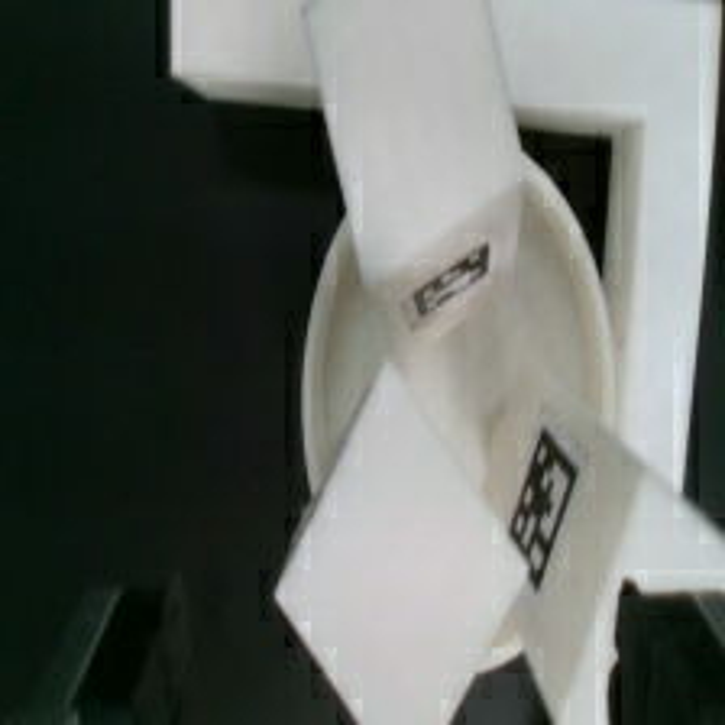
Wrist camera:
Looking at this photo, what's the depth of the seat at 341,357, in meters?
It's 0.187m away.
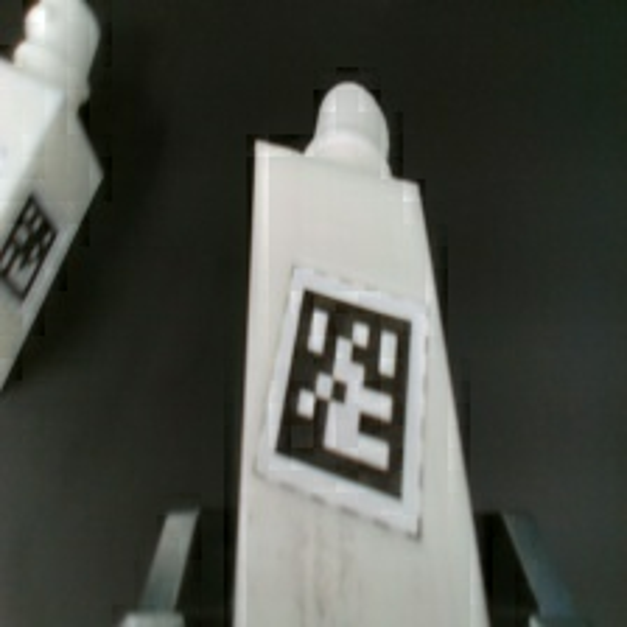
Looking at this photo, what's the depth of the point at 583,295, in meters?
It's 0.191m away.
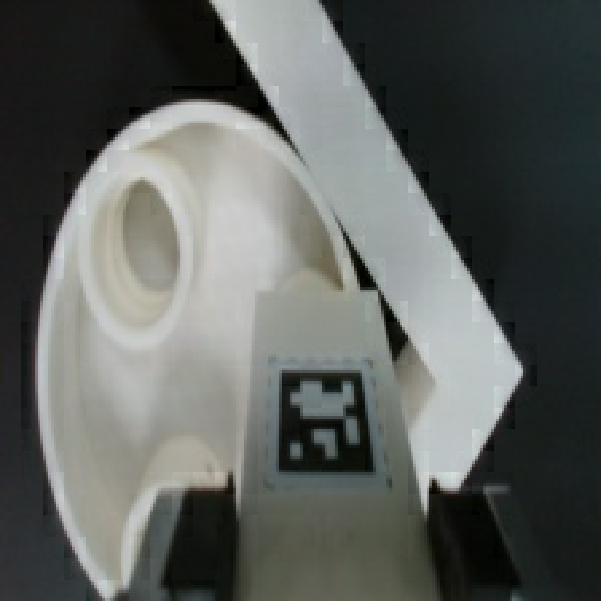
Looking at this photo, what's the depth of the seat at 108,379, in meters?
It's 0.157m away.
